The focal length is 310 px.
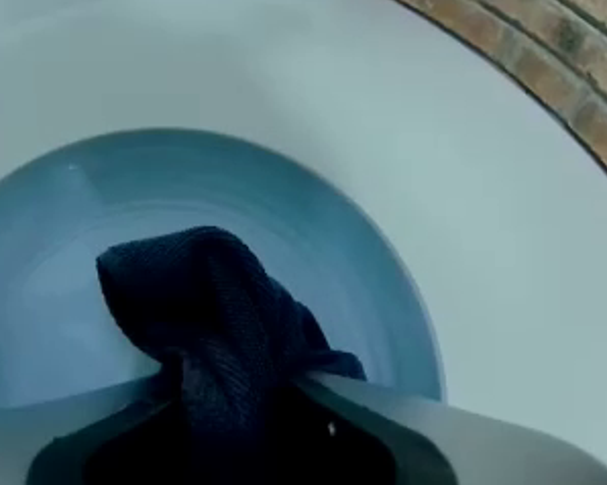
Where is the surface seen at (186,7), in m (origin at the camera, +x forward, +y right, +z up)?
(0.314, -0.141, 0.308)

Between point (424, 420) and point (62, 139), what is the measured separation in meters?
0.259

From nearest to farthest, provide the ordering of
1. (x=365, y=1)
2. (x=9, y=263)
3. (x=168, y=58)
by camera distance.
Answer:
1. (x=9, y=263)
2. (x=168, y=58)
3. (x=365, y=1)

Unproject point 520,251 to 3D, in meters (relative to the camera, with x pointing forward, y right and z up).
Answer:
(0.200, 0.151, -0.008)

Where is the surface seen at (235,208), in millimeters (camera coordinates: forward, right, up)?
(161, -36, 18)

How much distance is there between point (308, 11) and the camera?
0.349 meters

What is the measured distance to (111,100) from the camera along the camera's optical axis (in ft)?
0.659

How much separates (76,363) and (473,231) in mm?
240

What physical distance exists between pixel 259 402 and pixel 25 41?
1.539 ft

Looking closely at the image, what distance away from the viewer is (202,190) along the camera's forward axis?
0.526 ft

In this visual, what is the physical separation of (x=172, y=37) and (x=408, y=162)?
0.270m

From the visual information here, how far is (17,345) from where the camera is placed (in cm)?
10.6

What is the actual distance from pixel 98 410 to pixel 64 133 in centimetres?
21.0

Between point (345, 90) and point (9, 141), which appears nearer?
point (9, 141)

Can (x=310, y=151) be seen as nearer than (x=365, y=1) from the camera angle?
Yes

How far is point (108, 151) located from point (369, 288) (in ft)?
0.519

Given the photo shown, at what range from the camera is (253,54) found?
0.868ft

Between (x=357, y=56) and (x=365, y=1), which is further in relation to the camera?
(x=365, y=1)

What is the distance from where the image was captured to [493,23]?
0.342 meters

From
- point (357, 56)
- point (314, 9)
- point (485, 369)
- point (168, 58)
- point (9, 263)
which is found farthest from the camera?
point (314, 9)

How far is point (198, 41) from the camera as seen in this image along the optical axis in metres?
0.266

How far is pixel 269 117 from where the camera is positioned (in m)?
0.218

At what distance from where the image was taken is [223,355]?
0.297ft
